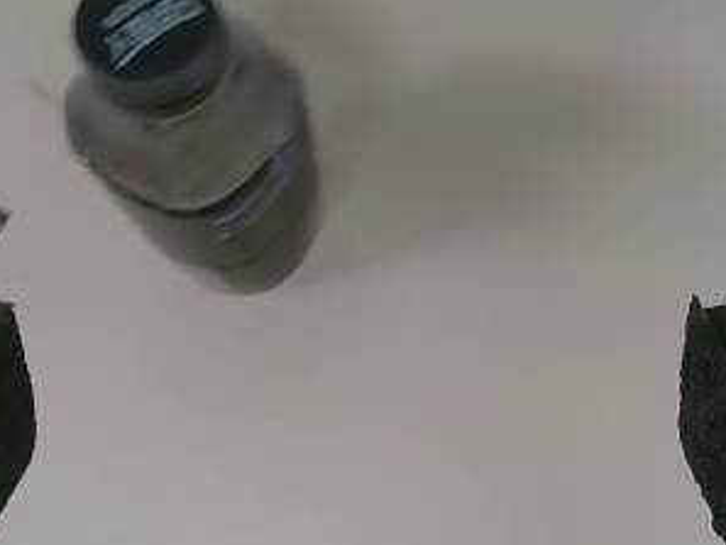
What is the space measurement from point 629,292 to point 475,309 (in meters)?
0.066

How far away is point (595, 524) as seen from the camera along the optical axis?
1.218ft

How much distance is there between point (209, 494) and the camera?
379 mm

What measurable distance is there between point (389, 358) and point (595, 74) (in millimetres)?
160

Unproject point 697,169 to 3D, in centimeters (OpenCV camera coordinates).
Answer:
(14.7, -4.5, 41.4)

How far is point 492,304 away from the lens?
15.70 inches

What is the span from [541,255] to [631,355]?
2.21 inches

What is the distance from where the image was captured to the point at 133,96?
25.9 cm

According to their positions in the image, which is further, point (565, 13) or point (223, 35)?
point (565, 13)

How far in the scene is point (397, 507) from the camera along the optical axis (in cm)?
37.6

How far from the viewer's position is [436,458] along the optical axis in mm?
381

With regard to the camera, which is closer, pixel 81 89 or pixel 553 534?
pixel 81 89

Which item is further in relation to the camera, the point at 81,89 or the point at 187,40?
the point at 81,89

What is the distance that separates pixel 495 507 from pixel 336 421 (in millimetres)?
71

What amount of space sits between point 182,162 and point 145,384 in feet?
0.464

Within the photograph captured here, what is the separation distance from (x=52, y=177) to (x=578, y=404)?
0.243m

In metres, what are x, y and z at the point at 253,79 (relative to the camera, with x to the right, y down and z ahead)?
(-0.032, -0.057, 0.288)

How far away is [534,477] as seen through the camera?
0.377 metres

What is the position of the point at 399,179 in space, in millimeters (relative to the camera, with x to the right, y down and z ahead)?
(16, -40, 417)

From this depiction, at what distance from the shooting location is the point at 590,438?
38.1cm

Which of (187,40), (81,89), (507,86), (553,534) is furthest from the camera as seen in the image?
(507,86)

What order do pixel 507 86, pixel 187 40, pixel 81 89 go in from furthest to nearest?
pixel 507 86 > pixel 81 89 > pixel 187 40

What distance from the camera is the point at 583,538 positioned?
0.370 metres
